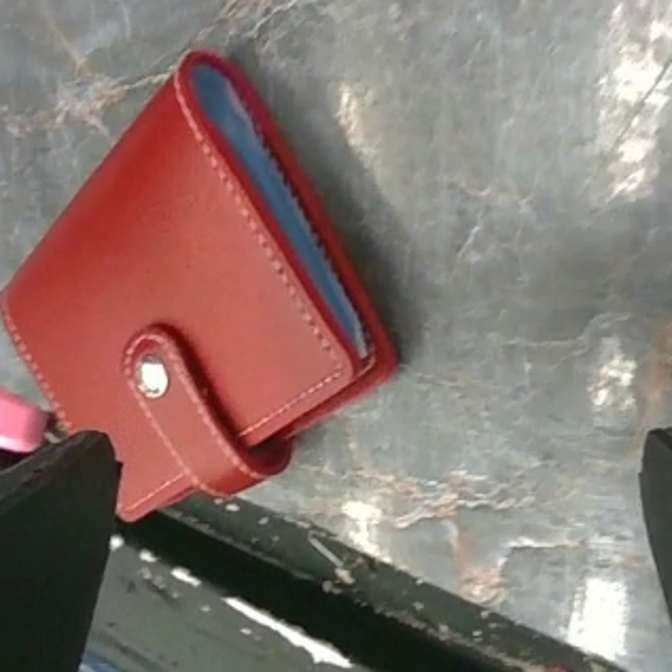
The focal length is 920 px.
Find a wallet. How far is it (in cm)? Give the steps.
Location: (193, 325)
Edges: (103, 164), (282, 466)
Span in the image = sqrt((282 - 103)^2 + (466 - 164)^2) = 351 px
Actual span ≈ 8.0 cm
Depth = focal length * actual span / span in the image = 920 * 8.0 / 351 = 21.0 cm
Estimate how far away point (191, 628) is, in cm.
27.4
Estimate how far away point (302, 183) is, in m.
0.19
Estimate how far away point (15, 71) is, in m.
0.24
